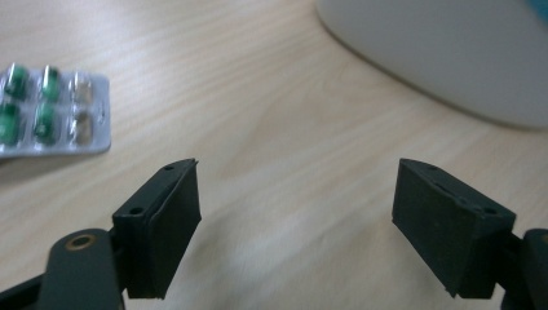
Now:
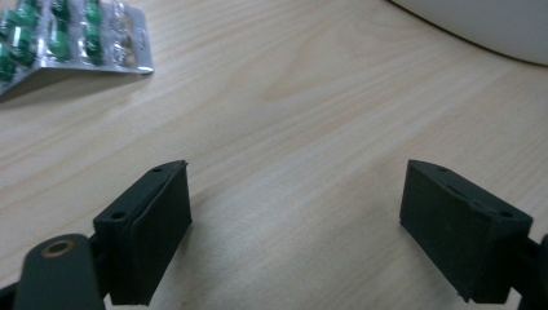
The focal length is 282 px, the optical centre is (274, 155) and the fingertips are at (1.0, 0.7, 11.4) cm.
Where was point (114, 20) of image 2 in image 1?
[73, 92]
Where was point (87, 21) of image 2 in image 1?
[43, 98]
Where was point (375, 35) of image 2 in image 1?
[344, 96]
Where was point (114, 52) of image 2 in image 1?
[68, 129]
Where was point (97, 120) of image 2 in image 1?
[52, 202]
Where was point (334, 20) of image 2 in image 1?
[302, 80]
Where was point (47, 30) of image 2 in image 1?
out of view
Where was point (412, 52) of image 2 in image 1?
[383, 114]
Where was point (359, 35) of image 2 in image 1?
[328, 97]
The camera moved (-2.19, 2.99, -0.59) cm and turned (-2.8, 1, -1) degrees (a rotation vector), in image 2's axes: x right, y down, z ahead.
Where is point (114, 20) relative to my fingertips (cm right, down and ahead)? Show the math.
In image 1: (73, 92)
Lens distortion: small
With the camera's turn undone = (73, 92) rotated by (2.8, -1, 1) degrees = (64, 73)
Disparity in y = 73 - 20 = 53 px
Pixels from centre = 73 - 155 = -82 px
Depth = (focal length × move down - pixels from centre × move ahead) / disparity = (282 × 2.99 - (-82) × (-0.59)) / 53 = (843.18 - 48.38) / 53 = 794.8 / 53 = 15.0 cm
Right of the camera = (x - centre x) × depth / focal length = (114 - 274) × 15.0 / 282 = -8.5 cm
Down from the camera = (y - centre y) × depth / focal length = (20 - 155) × 15.0 / 282 = -7.2 cm
Offset = (right, down, depth) - fingertips = (-8.5, -7.2, 15.0) - (1.0, 0.7, 11.4) = (-9.5, -7.9, 3.6) cm
Between the fingers? no
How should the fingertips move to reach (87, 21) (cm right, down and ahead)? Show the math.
In image 1: (43, 98)
Lens distortion: small
With the camera's turn undone = (43, 98) rotated by (2.8, -1, 1) degrees = (33, 78)
Disparity in y = 78 - 21 = 57 px
Pixels from centre = 78 - 155 = -77 px
Depth = (focal length × move down - pixels from centre × move ahead) / disparity = (282 × 2.99 - (-77) × (-0.59)) / 57 = (843.18 - 45.43) / 57 = 797.75 / 57 = 14.0 cm
Right of the camera = (x - centre x) × depth / focal length = (87 - 274) × 14.0 / 282 = -9.3 cm
Down from the camera = (y - centre y) × depth / focal length = (21 - 155) × 14.0 / 282 = -6.7 cm
Offset = (right, down, depth) - fingertips = (-9.3, -6.7, 14.0) - (1.0, 0.7, 11.4) = (-10.3, -7.4, 2.6) cm
Between the fingers? no
